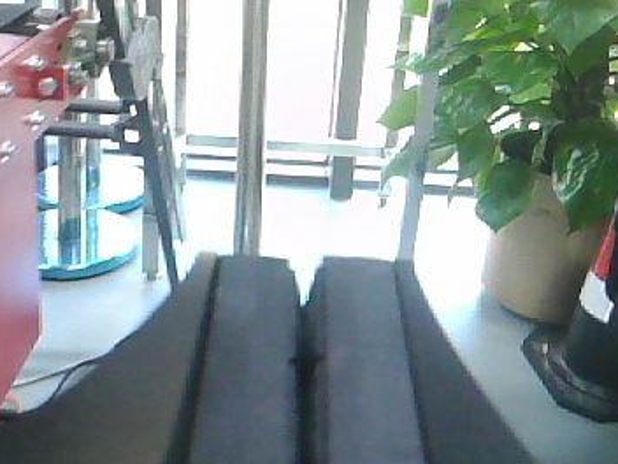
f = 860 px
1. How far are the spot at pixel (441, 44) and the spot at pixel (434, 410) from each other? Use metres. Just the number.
1.65
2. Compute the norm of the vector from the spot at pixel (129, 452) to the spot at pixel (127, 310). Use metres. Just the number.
1.81
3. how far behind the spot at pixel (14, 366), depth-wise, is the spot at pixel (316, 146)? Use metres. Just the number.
1.43
